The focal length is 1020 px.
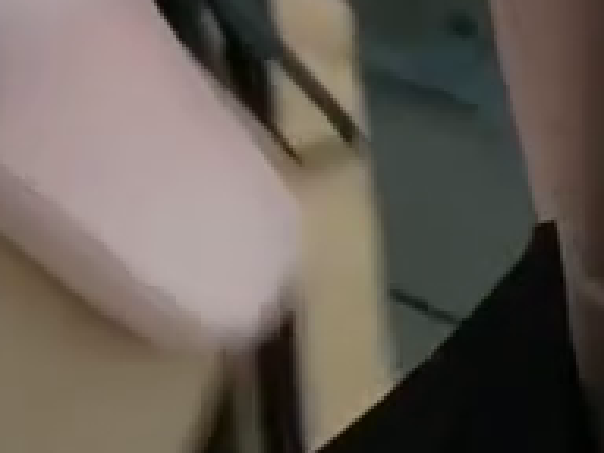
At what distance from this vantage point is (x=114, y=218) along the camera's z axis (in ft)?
1.077

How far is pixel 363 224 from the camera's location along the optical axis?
2.321 ft

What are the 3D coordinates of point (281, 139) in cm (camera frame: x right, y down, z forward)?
(-1.0, -5.3, 64.6)

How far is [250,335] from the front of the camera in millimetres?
359

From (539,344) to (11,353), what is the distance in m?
0.275

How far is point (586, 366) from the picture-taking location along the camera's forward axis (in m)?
0.075

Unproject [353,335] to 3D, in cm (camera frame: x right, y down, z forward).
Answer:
(3.6, 6.9, 68.0)

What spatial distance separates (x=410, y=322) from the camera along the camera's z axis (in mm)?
2235

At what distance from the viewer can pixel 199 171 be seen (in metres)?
0.355

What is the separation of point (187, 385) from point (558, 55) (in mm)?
334

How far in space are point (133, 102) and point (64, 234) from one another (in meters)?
0.047

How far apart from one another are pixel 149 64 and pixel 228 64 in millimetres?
286

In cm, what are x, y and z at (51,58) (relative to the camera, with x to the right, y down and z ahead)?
(-6.9, -4.9, 31.7)

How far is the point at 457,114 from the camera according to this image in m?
2.534

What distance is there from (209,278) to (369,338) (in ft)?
1.160

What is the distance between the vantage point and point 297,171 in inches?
26.12

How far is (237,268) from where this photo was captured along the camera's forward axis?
0.358 metres
